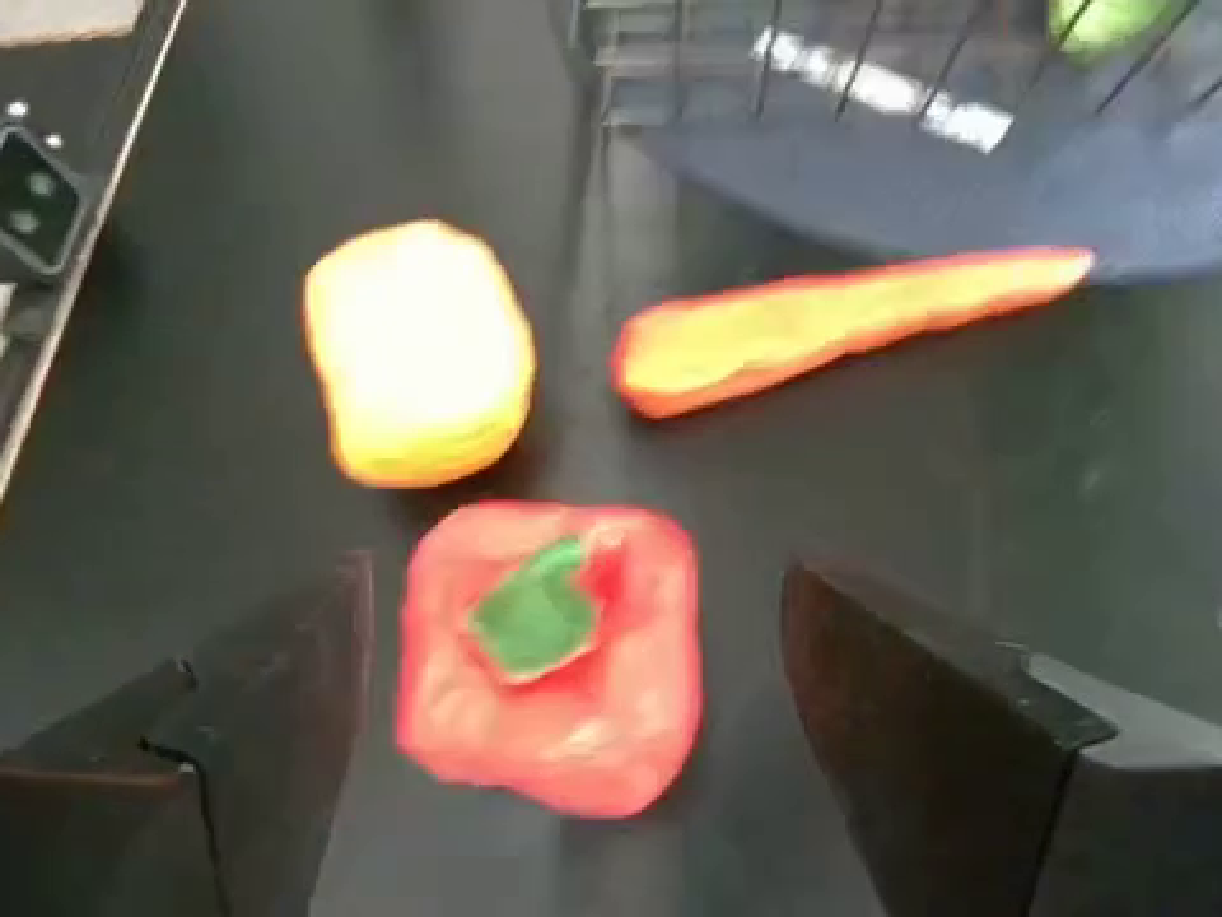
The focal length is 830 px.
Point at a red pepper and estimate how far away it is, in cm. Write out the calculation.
Location: (551, 666)
Endpoints: (543, 803), (559, 506)
Span in pixels = sqrt((559 - 543)^2 + (803 - 506)^2) = 297 px
Physical span ≈ 6.6 cm
Depth = focal length * physical span / span in pixels = 830 * 6.6 / 297 = 18.4 cm
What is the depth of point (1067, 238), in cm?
26.8
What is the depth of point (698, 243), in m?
0.293
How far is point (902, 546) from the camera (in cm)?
24.1
